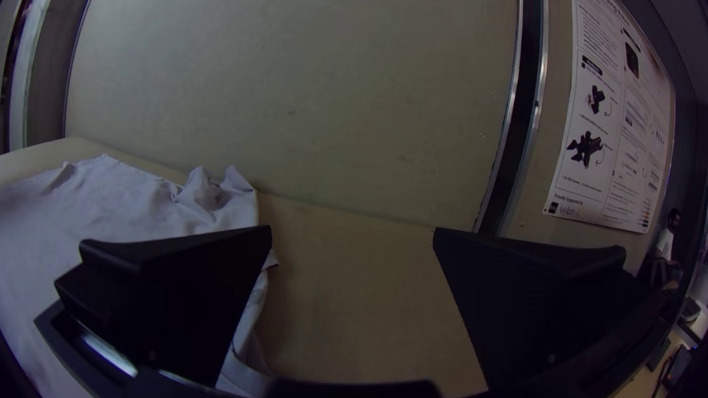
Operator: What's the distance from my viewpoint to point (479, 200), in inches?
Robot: Close to 23.3 inches.
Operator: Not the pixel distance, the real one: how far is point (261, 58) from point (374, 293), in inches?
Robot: Looks like 20.3 inches.
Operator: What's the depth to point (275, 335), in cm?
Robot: Maybe 21.6 centimetres.
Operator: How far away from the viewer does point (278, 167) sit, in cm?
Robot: Approximately 55.5 centimetres.
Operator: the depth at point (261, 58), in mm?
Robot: It's about 485 millimetres away.
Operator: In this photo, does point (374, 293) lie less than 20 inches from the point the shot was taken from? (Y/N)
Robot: Y
